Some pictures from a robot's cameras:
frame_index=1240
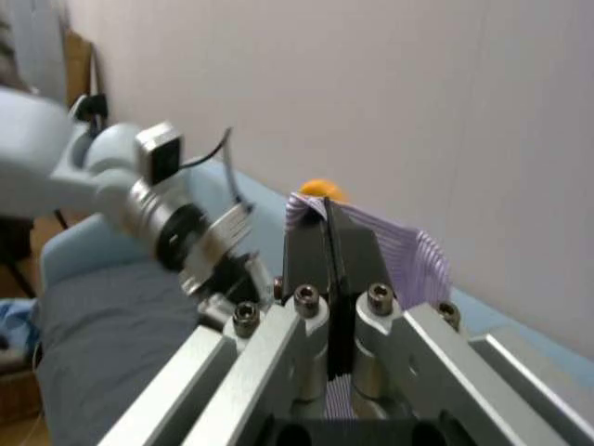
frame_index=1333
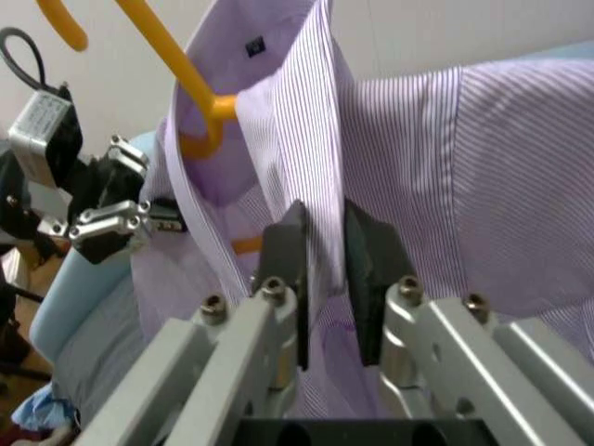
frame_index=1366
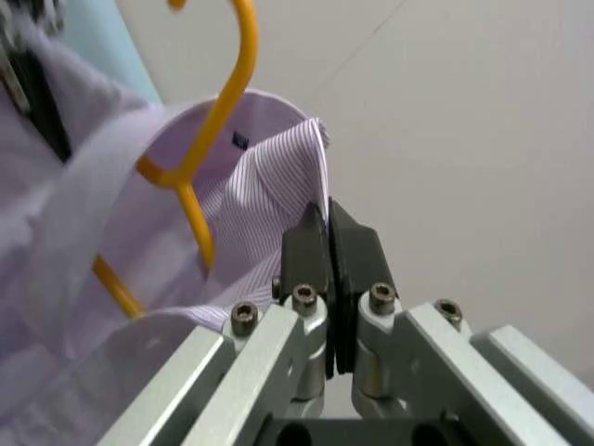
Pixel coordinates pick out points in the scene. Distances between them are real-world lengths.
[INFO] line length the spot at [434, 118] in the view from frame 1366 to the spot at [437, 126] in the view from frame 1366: 1.4 cm.
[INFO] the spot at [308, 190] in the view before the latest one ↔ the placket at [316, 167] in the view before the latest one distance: 0.8 cm.
